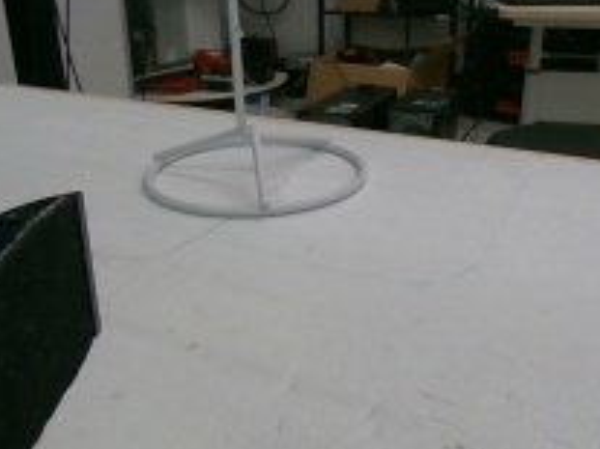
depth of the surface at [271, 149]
17.7 in
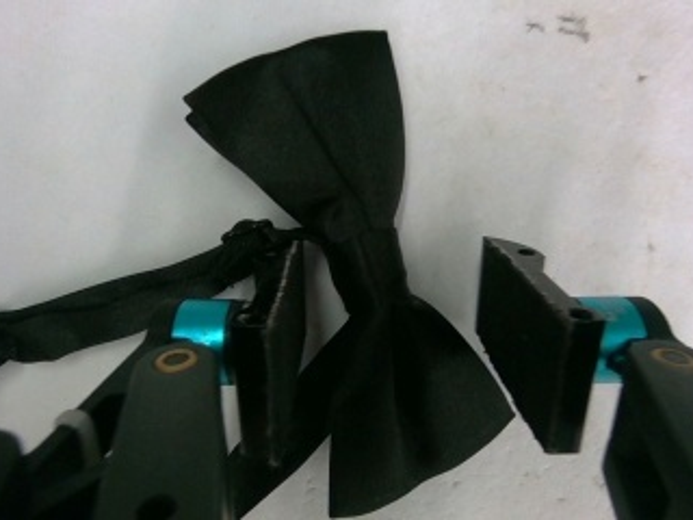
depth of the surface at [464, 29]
4.7 in
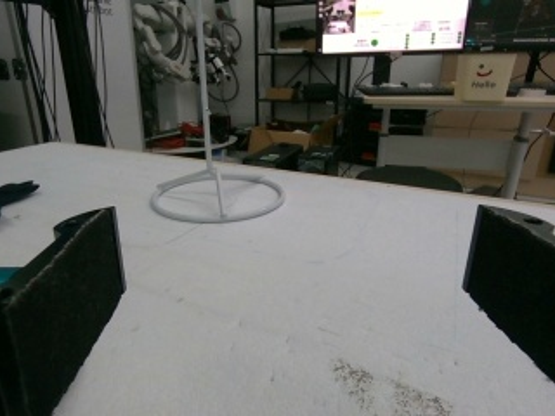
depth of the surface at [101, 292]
3.2 in
